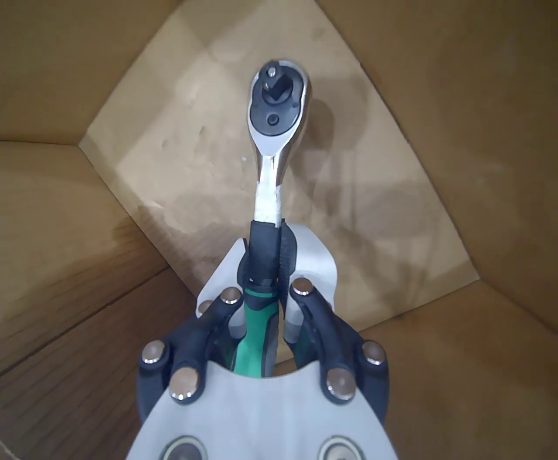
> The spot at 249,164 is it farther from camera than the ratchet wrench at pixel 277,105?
Yes
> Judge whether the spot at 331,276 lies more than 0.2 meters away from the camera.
No
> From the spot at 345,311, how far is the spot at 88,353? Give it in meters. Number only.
0.186
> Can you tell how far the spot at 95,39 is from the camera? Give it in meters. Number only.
0.115
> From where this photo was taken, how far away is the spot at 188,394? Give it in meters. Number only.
0.052
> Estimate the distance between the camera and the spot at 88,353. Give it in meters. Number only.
0.127
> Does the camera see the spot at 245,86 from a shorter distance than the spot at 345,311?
Yes
